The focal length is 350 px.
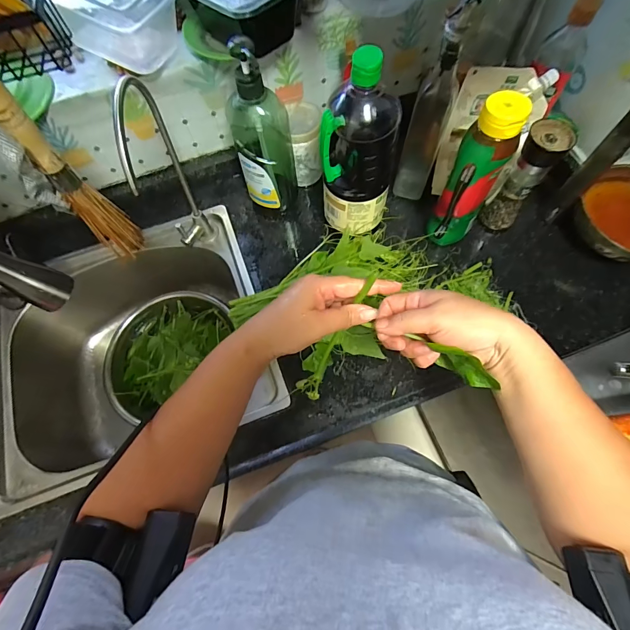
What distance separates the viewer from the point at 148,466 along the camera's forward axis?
269mm

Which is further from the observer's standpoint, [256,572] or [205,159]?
[205,159]

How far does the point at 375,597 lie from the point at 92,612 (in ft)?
0.561

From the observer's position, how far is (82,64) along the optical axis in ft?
1.707

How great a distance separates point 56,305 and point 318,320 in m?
0.336

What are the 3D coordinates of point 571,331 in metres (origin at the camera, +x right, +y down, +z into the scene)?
(0.410, 0.026, 0.561)

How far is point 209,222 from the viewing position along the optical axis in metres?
0.676

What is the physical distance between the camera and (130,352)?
0.711 metres

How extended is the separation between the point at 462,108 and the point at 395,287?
1.333 feet

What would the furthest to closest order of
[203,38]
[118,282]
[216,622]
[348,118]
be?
[118,282]
[203,38]
[348,118]
[216,622]

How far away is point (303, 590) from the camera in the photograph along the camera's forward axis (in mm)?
177

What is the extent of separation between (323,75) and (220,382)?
56.6cm

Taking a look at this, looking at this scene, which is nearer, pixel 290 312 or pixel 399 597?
pixel 399 597

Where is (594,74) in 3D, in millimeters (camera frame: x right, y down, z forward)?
(441, -379, 554)

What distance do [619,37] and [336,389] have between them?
25.86 inches

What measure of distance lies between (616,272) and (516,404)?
48.1cm

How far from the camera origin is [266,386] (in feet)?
1.836

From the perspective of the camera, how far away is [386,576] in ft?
0.619

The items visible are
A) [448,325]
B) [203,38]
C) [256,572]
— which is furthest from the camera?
[203,38]

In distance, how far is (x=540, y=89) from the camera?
1.784 ft

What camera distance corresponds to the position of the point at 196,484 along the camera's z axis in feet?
0.985

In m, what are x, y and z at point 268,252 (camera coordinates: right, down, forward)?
(-0.083, -0.114, 0.633)

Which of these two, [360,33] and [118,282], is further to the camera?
[118,282]
